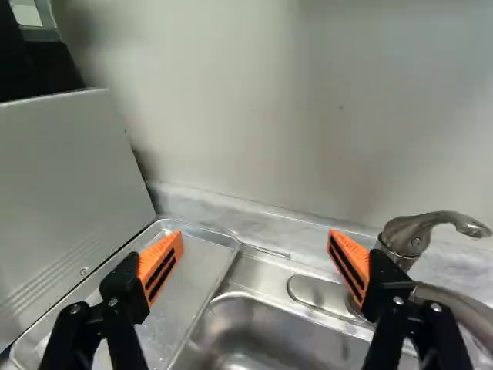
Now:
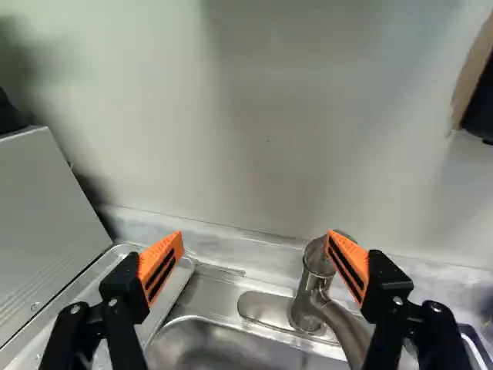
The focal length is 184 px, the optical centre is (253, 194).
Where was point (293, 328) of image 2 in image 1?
[351, 315]
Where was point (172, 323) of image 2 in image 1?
[219, 298]
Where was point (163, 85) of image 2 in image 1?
[231, 48]
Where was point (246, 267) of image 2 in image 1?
[292, 250]
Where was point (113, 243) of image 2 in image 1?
[157, 218]
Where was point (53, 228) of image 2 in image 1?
[109, 195]
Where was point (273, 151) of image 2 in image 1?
[343, 121]
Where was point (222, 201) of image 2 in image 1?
[274, 179]
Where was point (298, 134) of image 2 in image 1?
[378, 101]
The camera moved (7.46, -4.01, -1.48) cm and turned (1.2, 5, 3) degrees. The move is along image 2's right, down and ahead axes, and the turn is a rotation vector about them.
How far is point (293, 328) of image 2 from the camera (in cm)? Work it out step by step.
Same point in image 1: (351, 315)
Lens distortion: small
Corrected for the turn = (351, 315) rotated by (-1.2, -5, -3) degrees = (338, 310)
Shift in x = 338 - 293 = 45 px
Pixels from centre = 338 - 253 = 85 px
Depth = (focal length × move right - pixels from centre × move ahead) / shift = (184 × 7.46 - 85 × (-1.48)) / 45 = (1372.64 - (-125.8)) / 45 = 1498.44 / 45 = 33.3 cm
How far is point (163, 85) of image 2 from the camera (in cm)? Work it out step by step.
Same point in image 1: (231, 48)
Lens distortion: small
Corrected for the turn = (231, 48) rotated by (-1.2, -5, -3) degrees = (207, 54)
Shift in x = 207 - 163 = 44 px
Pixels from centre = 207 - 253 = -46 px
Depth = (focal length × move right - pixels from centre × move ahead) / shift = (184 × 7.46 - (-46) × (-1.48)) / 44 = (1372.64 - 68.08) / 44 = 1304.56 / 44 = 29.6 cm
